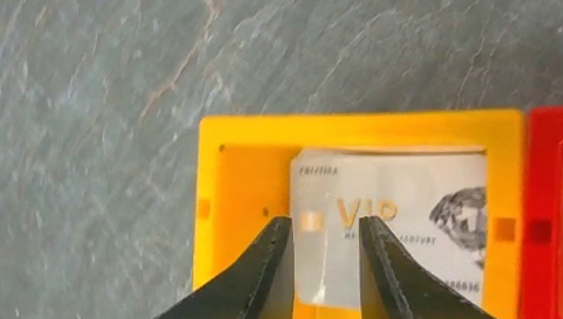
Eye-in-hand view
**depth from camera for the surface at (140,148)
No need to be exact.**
0.36 meters

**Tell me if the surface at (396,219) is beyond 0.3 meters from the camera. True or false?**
False

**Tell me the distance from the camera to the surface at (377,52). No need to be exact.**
0.27 meters

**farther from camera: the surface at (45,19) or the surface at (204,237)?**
The surface at (45,19)

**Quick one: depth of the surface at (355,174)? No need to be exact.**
0.24 meters

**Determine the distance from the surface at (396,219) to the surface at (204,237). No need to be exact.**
0.07 meters

